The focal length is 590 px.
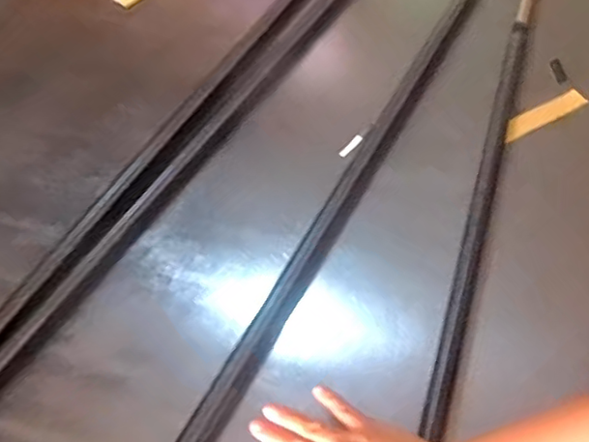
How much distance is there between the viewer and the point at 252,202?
711mm

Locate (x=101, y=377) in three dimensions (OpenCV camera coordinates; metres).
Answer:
(-0.182, 0.154, 0.658)

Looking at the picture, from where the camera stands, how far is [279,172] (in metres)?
0.732

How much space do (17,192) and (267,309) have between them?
35.1 cm

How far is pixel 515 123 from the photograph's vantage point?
685mm

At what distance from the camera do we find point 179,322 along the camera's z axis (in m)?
0.665

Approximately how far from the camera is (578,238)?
0.677 meters

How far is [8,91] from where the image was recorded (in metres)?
0.920

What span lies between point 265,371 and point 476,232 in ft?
0.841

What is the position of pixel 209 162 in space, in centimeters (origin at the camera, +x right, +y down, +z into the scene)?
(-9.5, -7.4, 76.0)

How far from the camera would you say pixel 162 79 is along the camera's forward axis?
869mm

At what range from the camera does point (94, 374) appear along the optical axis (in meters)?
0.661

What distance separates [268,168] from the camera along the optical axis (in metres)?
0.738

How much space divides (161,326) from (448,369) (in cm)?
30.2

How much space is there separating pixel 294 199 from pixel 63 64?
442 mm

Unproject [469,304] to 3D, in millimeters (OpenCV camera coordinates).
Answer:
(181, 85, 585)

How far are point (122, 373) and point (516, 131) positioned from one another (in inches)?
20.00

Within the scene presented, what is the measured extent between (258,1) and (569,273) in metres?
0.597
